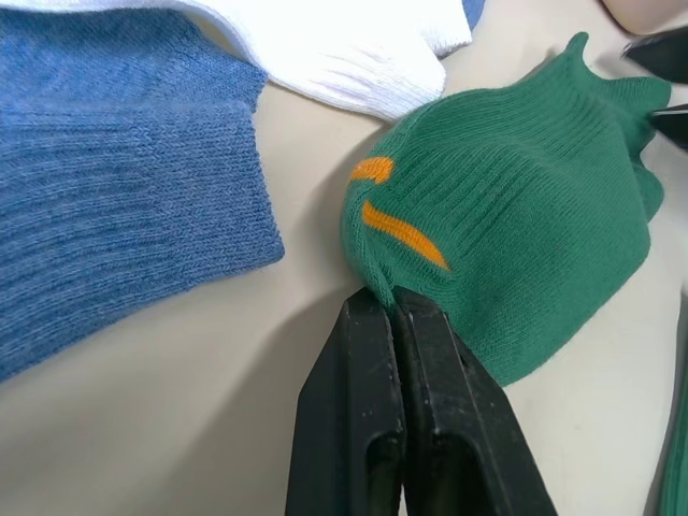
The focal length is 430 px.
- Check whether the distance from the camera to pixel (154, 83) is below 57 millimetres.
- No
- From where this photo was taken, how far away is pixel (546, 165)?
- 131 millimetres
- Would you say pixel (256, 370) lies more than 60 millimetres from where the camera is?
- Yes
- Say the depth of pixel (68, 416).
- 70 millimetres
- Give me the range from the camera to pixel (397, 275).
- 99 millimetres
